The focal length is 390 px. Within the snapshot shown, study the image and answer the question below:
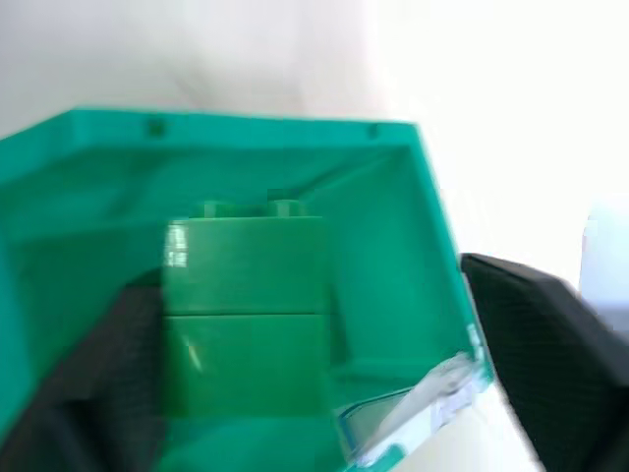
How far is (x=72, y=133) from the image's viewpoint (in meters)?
0.080

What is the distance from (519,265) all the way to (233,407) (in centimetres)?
6.7

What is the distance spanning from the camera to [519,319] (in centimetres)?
7.5

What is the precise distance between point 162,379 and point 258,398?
0.065 feet

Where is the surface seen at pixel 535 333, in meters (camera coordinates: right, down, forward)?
(0.041, 0.018, 0.070)

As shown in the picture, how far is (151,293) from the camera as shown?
7.6cm

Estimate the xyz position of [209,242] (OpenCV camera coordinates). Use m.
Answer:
(-0.020, 0.002, 0.080)

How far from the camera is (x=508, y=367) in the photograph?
8.0cm

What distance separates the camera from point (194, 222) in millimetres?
80

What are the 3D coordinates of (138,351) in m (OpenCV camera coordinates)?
(-0.030, 0.020, 0.068)

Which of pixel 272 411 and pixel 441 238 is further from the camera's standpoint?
pixel 441 238

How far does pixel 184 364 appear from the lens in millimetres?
78

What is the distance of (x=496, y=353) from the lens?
0.085 meters

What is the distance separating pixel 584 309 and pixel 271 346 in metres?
0.057

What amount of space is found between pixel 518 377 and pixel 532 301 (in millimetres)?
18

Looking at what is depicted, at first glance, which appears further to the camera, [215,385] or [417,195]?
[417,195]

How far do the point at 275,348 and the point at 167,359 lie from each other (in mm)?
22

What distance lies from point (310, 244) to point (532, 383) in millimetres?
50

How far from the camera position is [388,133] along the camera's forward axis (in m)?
0.139

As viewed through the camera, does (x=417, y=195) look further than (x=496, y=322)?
Yes

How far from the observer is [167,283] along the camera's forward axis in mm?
78

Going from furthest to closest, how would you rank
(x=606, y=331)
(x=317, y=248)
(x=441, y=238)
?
(x=441, y=238) → (x=317, y=248) → (x=606, y=331)

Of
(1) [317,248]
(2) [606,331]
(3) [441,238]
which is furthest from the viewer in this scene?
(3) [441,238]
